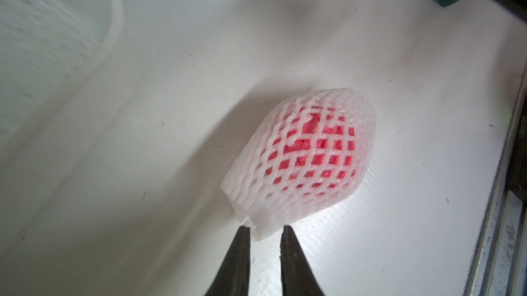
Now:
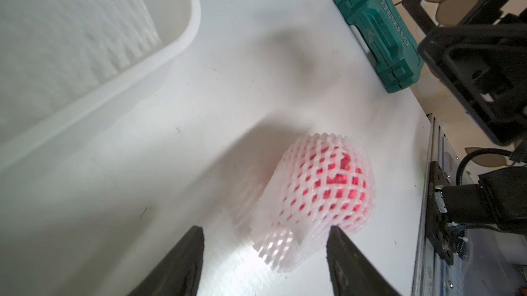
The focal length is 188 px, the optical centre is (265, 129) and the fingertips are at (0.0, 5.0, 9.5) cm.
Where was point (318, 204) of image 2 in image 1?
[273, 176]
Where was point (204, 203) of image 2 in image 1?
[196, 183]
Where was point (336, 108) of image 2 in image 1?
[352, 52]
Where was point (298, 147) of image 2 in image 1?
[268, 117]
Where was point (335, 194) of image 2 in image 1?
[295, 162]
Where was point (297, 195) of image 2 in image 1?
[250, 170]
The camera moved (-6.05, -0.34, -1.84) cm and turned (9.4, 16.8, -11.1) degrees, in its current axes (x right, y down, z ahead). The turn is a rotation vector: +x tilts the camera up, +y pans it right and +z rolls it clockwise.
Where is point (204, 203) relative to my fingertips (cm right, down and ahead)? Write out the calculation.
Same point in image 1: (196, 183)
Lens distortion: small
With the camera's turn undone = (196, 183) rotated by (-9.4, -16.8, 11.1) degrees = (100, 208)
Shift in x = 100 − 204 = -104 px
Pixels from centre = 100 − 265 = -165 px
Depth = (focal length × move right − pixels from centre × move ahead) ÷ shift = (188 × (-6.05) − (-165) × (-1.84)) ÷ (-104) = (-1137.4 − 303.6) ÷ (-104) = -1441 ÷ (-104) = 13.9 cm
Right of the camera ≈ -4.5 cm
Down from the camera ≈ 5.1 cm
Offset = (right, down, depth) − fingertips = (-4.5, 5.1, 13.9) − (0.0, 5.0, 9.5) = (-4.5, 0.1, 4.4) cm
If I closed now, would that point be between the fingertips? no
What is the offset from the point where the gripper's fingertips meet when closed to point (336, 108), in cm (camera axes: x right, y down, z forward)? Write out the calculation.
Same point in image 1: (352, 52)
Lens distortion: small
With the camera's turn undone = (352, 52) rotated by (-9.4, -16.8, 11.1) degrees = (298, 102)
Shift in x = 298 − 336 = -38 px
Pixels from centre = 298 − 265 = 33 px
Depth = (focal length × move right − pixels from centre × move ahead) ÷ shift = (188 × (-6.05) − 33 × (-1.84)) ÷ (-38) = (-1137.4 − (-60.72)) ÷ (-38) = -1076.68 ÷ (-38) = 28.3 cm
Right of the camera ≈ 10.8 cm
Down from the camera ≈ -2.9 cm
Offset = (right, down, depth) − fingertips = (10.8, -2.9, 28.3) − (0.0, 5.0, 9.5) = (10.8, -7.9, 18.8) cm
If I closed now, would that point be between the fingertips? no
